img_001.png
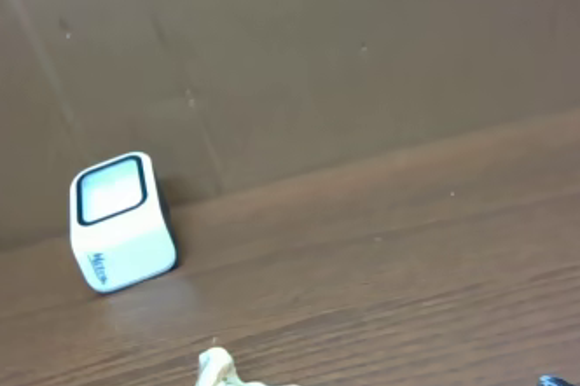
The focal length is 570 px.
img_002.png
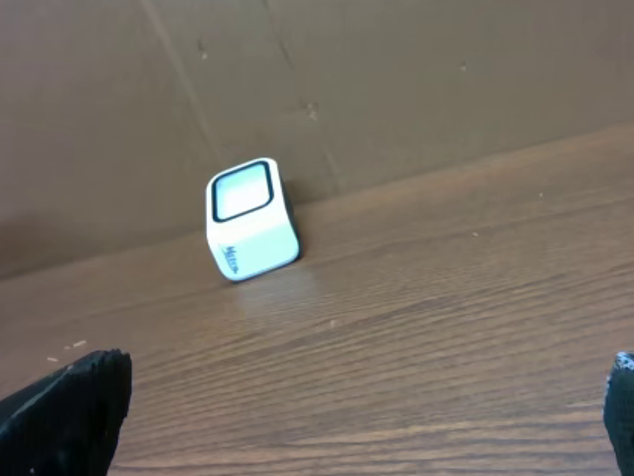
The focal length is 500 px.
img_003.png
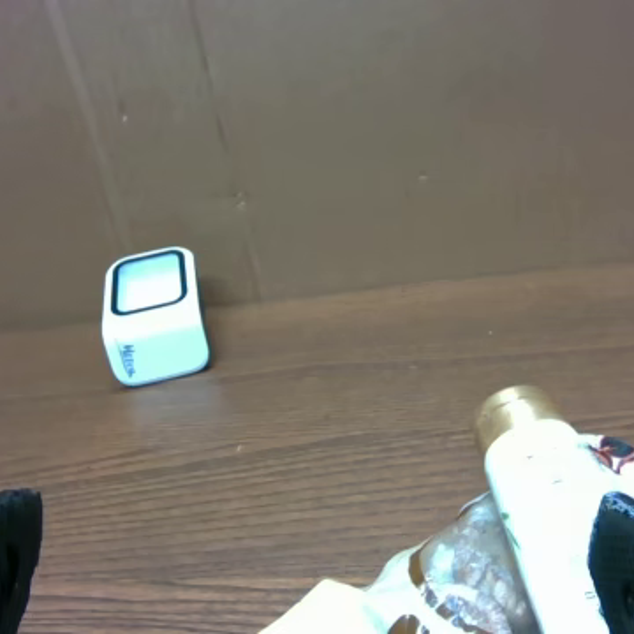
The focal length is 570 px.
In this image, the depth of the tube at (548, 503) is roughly 25 centimetres.
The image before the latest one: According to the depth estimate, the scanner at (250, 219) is 53 centimetres from the camera.
